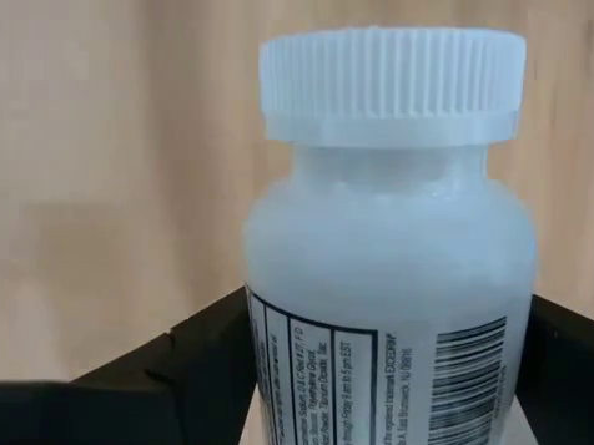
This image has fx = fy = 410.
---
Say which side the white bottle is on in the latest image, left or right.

right

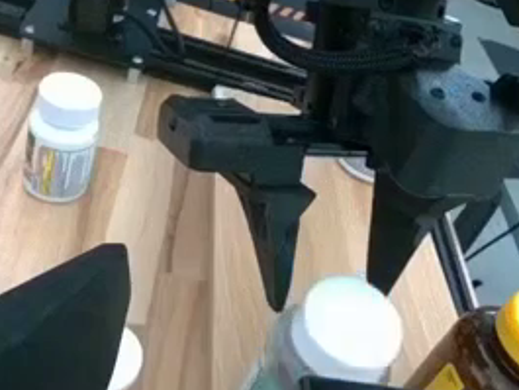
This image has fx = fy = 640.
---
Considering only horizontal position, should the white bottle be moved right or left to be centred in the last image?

right

